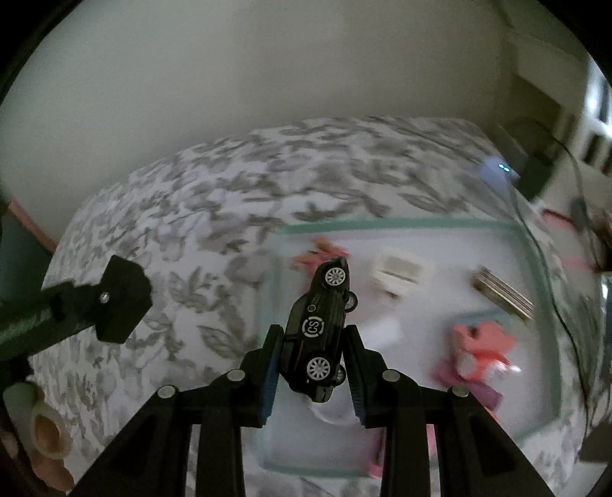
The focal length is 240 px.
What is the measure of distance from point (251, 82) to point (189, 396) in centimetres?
54.2

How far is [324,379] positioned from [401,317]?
144 mm

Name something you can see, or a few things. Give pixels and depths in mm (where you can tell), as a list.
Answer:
- green-rimmed tray (531,275)
- white block (400,273): 202 mm
- black toy car (319,328): 101 mm

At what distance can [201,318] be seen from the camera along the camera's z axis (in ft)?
0.80

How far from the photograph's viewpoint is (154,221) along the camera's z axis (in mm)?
338

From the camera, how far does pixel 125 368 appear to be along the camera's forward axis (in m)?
0.23

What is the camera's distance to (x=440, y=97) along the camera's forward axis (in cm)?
36.2

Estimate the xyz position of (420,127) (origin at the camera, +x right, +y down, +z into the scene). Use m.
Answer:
(0.213, -0.276, 0.360)

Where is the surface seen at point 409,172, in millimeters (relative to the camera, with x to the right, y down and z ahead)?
(142, -139, 298)

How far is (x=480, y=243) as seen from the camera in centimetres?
22.6

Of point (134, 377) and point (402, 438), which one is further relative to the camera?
point (134, 377)

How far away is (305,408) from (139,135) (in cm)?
71.0

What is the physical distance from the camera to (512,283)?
0.639ft

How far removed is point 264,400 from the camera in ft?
0.24

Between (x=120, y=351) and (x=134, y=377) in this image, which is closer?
(x=134, y=377)

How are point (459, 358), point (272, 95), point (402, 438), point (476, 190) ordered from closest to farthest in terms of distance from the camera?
point (402, 438), point (459, 358), point (476, 190), point (272, 95)

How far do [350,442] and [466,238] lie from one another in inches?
9.76

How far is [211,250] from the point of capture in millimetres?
289
